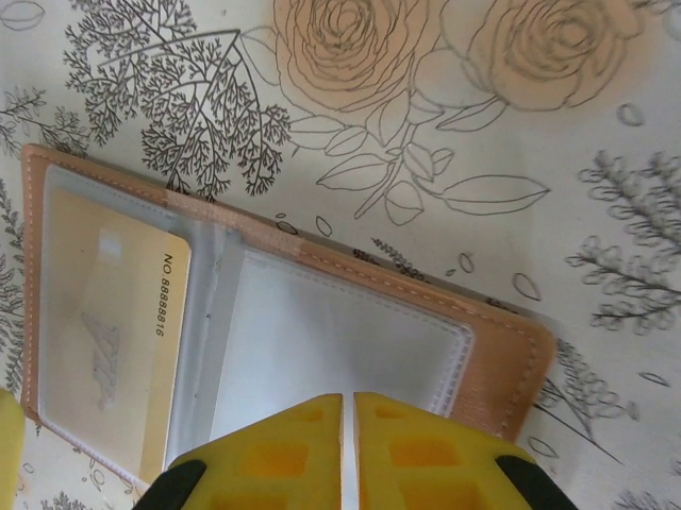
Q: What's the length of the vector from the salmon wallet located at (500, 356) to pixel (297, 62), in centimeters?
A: 8.2 centimeters
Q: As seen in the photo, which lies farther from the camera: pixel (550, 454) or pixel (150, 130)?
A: Pixel (150, 130)
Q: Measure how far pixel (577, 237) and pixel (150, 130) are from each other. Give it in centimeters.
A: 11.2 centimeters
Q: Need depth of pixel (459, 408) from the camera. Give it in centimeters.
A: 9.6 centimeters
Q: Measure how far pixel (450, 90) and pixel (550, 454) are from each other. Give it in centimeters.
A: 8.2 centimeters
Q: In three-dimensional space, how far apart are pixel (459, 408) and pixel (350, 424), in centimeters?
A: 2.6 centimeters
